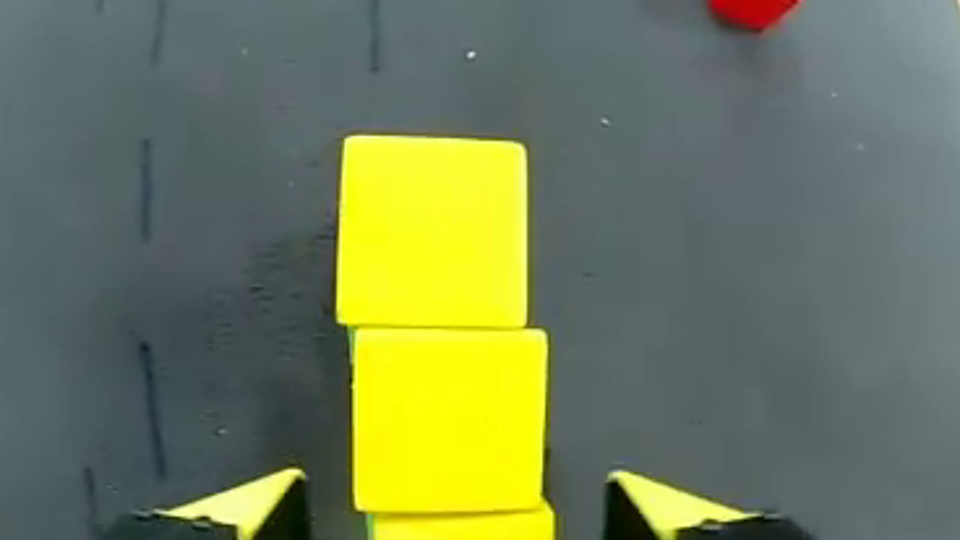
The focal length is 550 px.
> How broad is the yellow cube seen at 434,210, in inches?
~1.2 inches.
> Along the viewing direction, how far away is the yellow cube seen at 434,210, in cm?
~8.6 centimeters.
